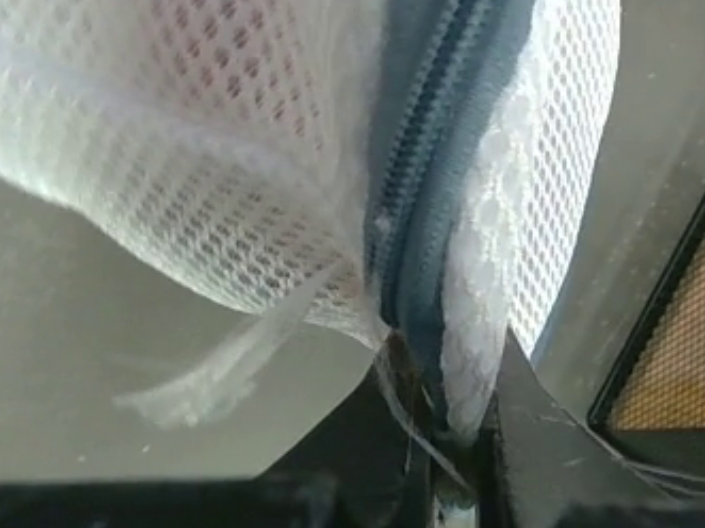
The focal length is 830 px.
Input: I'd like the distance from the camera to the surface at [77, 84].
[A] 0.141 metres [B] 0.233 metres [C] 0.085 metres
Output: A
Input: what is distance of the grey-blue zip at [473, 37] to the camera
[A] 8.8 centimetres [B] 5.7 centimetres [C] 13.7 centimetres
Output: A
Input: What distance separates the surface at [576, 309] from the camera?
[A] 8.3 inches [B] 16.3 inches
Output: B
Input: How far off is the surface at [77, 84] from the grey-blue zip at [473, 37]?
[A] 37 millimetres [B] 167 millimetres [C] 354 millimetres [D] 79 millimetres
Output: D
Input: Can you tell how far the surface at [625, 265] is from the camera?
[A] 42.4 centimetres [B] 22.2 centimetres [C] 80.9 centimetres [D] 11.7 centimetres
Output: A
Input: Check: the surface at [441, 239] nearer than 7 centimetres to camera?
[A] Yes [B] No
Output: B
